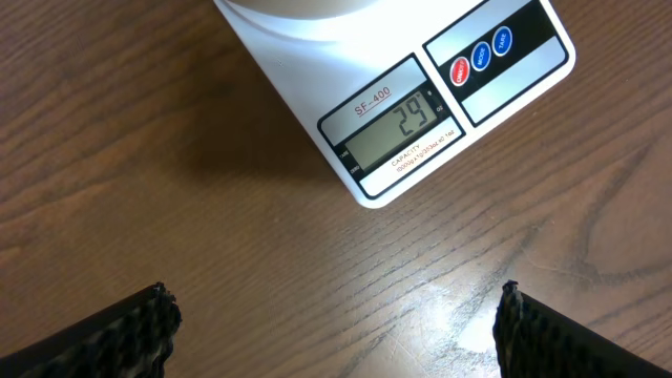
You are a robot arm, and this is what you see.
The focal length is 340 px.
What's the camera depth reading for the spot at (4, 213)? Answer in cm.

Maybe 21.8 centimetres.

How far does the camera sit from the scale at (420, 116)? Answer in cm.

Its depth is about 19.3 centimetres.

Tell me the distance from the viewpoint to the spot at (40, 28). Answer in cm.

I'd estimate 21.4 centimetres.

how far away is the spot at (413, 221) from the camera in this shot
Answer in cm.

Looks like 21.4 centimetres.

Please compute the straight-line distance between the scale at (420, 116) and the spot at (40, 28). Answer in cm.

That's roughly 24.4 centimetres.

From this vantage point, how far off is the spot at (210, 70)? Answer in cm.

The camera is 21.3 centimetres from the spot at (210, 70).

So how far away from us is the spot at (505, 17) in this picture? Answer in cm.

That's 18.9 centimetres.

Quick sanity check: the spot at (550, 225) more than 9 centimetres out from the camera? Write 1 for yes and 0 for no.

1

